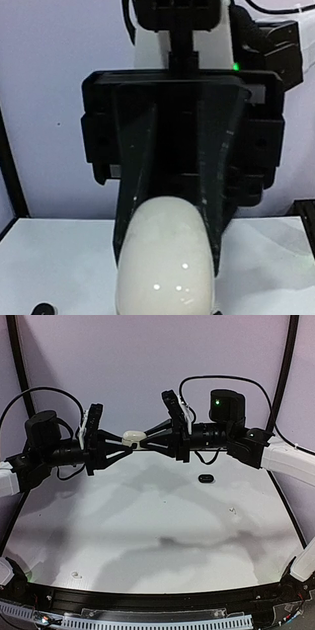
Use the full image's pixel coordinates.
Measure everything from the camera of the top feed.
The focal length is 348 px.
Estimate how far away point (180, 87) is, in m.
0.15
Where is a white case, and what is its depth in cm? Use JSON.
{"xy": [161, 307], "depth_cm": 7.1}
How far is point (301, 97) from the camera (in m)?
0.70
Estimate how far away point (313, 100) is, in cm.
70.2
